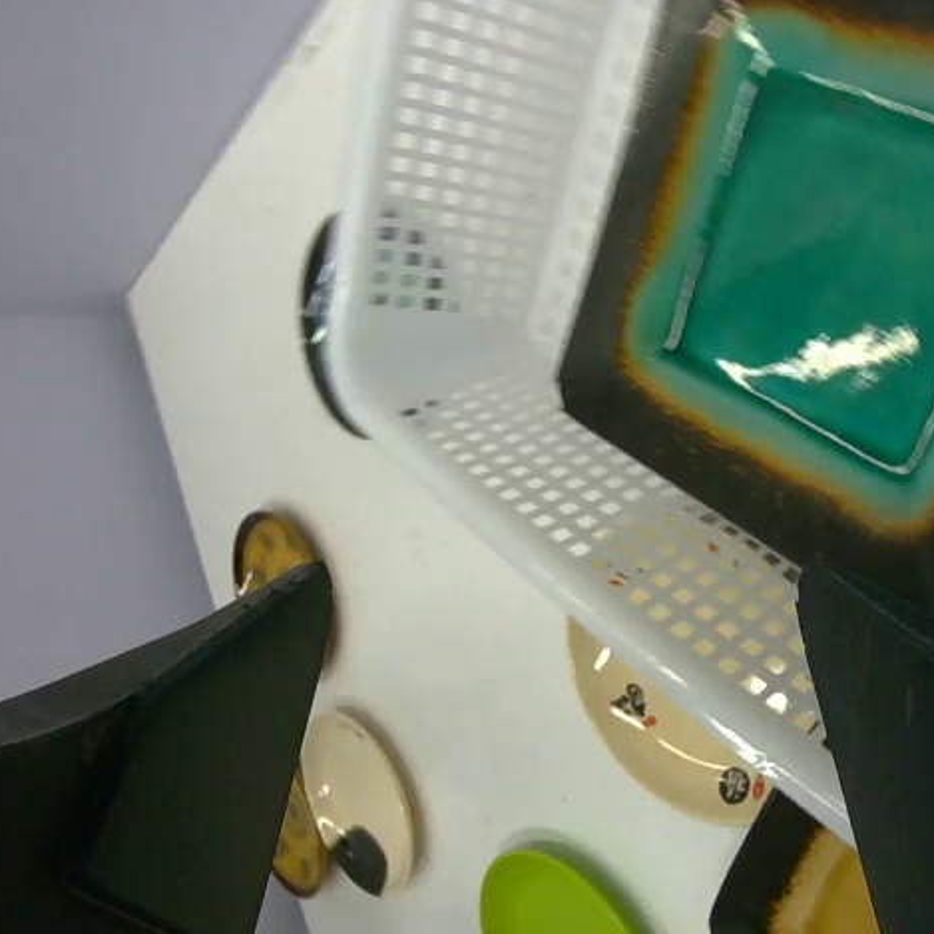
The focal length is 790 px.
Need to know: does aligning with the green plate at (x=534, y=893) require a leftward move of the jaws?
Yes
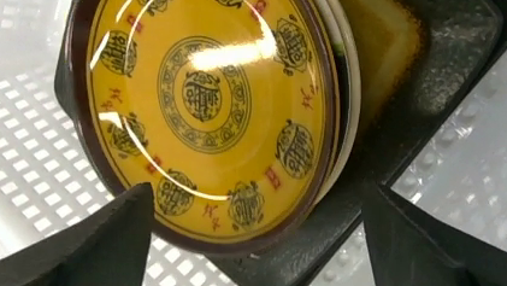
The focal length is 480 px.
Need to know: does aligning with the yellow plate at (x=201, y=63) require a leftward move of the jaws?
Yes
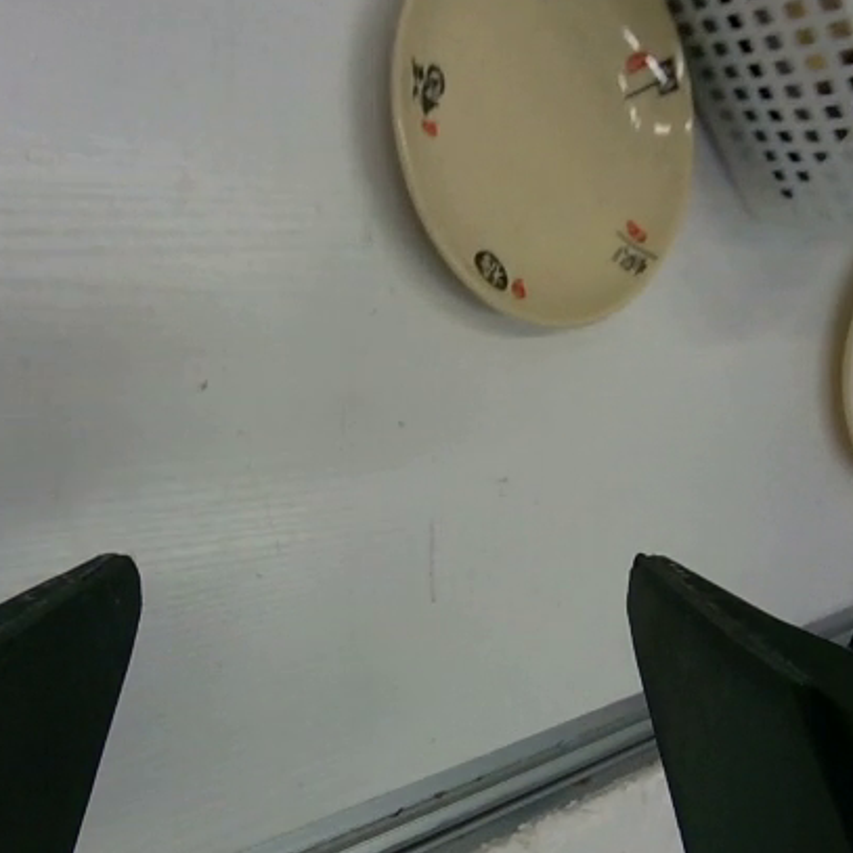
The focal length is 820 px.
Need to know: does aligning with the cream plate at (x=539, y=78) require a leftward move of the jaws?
No
